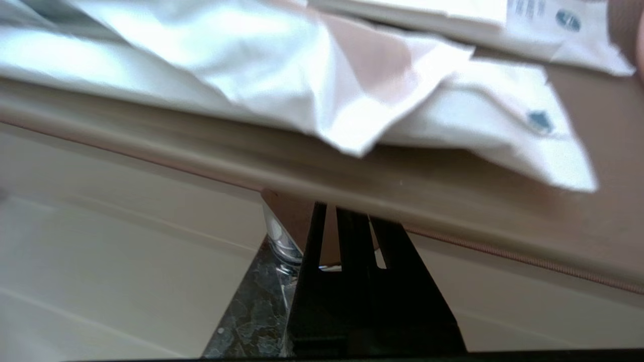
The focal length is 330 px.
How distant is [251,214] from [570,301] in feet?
0.89

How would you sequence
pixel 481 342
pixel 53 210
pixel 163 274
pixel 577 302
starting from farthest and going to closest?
pixel 53 210 → pixel 163 274 → pixel 481 342 → pixel 577 302

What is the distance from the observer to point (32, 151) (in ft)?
1.18

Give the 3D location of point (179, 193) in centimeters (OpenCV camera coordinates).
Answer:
(-14.5, 1.1, 32.2)

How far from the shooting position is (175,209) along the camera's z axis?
1.117ft

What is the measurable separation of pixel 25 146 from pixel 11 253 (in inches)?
4.69

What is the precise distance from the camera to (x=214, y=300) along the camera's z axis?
300mm

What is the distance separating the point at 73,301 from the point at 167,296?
8.9 cm

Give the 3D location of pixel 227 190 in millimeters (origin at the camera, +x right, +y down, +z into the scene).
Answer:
(-89, 7, 297)

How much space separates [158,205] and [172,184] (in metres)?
0.05

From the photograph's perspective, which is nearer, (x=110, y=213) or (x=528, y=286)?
(x=528, y=286)

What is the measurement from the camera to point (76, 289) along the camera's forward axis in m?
0.31

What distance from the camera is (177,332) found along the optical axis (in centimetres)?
28.1

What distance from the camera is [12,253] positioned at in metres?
0.33

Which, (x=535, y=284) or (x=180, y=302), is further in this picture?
(x=180, y=302)

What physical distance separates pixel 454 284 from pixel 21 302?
40.3 centimetres

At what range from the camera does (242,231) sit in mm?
326

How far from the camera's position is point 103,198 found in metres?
0.37

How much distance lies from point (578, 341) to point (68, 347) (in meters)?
0.47

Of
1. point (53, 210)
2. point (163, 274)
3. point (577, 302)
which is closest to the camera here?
point (577, 302)

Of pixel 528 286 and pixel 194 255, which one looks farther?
pixel 194 255

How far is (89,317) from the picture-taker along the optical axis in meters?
0.29

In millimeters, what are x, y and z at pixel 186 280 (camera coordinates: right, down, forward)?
(-134, 95, 314)
